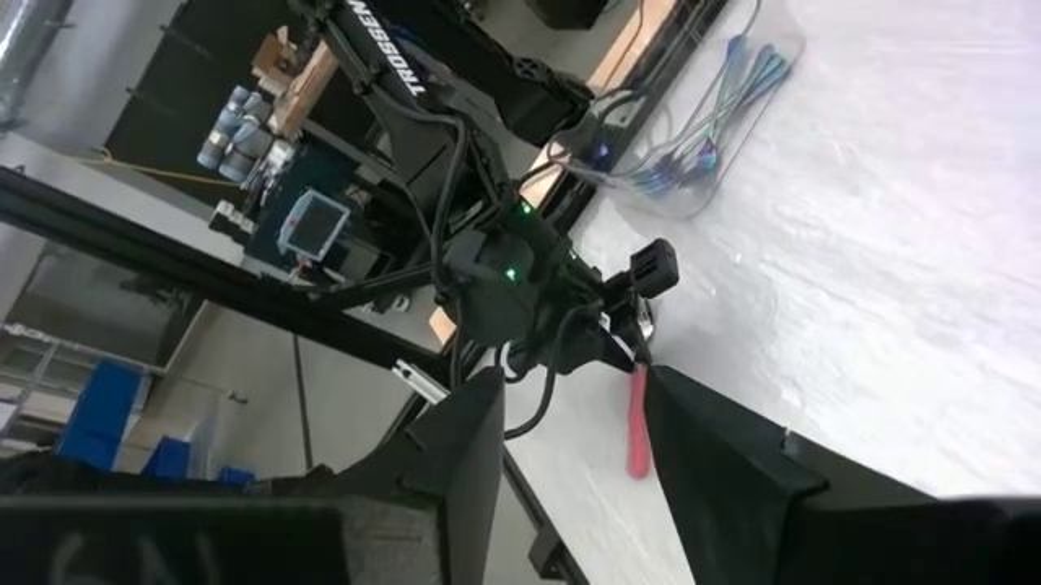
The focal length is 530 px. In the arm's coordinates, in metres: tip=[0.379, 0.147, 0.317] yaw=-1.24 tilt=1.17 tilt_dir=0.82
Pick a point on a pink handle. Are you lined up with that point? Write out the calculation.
Pink handle: at (638, 465)
Spot straight below the gripper: (978, 549)
Offset right in the image: about -0.212 m
Offset up in the image: about 0.088 m
Image right, in the arm's axes = (cos(yaw), sin(yaw)) = (cos(-1.24), sin(-1.24)) = (0.325, -0.946)
Image up, in the arm's axes = (-sin(yaw), cos(yaw)) = (0.946, 0.325)
Move = offset right * image right + offset up * image up = -0.212 * (0.325, -0.946) + 0.088 * (0.946, 0.325) = (0.014, 0.229) m
New position = tip + move = (0.379, 0.147) + (0.014, 0.229) = (0.393, 0.376) m
Length of the move = sqrt(0.014^2 + 0.229^2) = 0.229 m
Lined up (within 0.02 m)? 0.229 >= 0.02, so no
